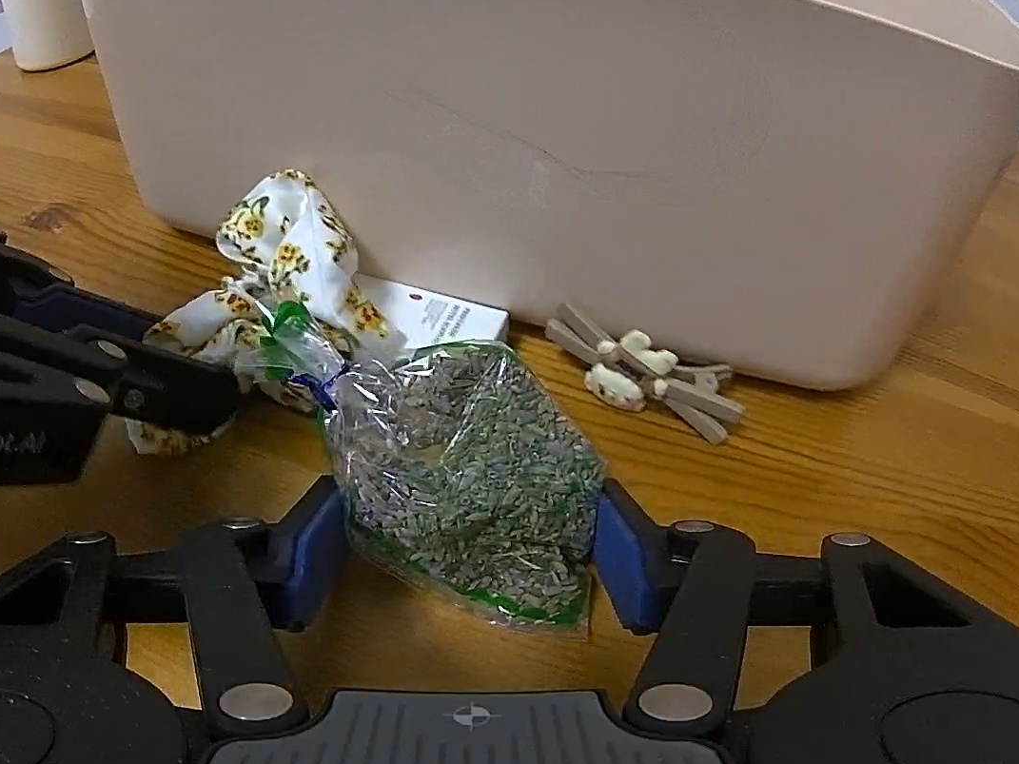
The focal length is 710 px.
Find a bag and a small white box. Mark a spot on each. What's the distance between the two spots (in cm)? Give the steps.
Bag: pixel (464, 463), depth ≈ 12.9 cm
Small white box: pixel (445, 321), depth ≈ 19.7 cm
Offset in the image plane ≈ 2.8 cm
Depth offset = 19.7 − 12.9 = 6.8 cm
Distance = √(offset in the image plane² + depth offset²) = √(2.8² + 6.8²) = 7.4 cm
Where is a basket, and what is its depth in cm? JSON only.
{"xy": [571, 140], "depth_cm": 15.6}
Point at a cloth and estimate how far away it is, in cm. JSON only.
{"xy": [293, 254], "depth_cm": 17.9}
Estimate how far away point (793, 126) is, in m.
0.135
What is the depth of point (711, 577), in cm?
8.1
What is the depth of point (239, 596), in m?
0.077
